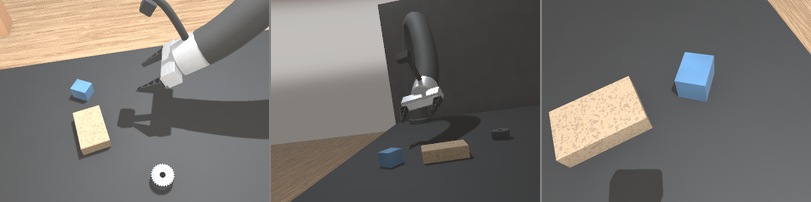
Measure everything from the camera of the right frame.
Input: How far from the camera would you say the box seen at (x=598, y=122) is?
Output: Estimated at 23.4cm.
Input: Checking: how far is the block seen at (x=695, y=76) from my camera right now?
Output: It's roughly 23.9cm from the lens.
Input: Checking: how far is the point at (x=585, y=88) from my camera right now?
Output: Roughly 29.5cm.
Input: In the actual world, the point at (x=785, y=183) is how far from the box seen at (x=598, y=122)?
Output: ~18.7cm
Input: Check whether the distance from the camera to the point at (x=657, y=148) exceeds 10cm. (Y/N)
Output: Y
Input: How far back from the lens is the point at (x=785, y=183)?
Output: About 20.3cm from the camera.
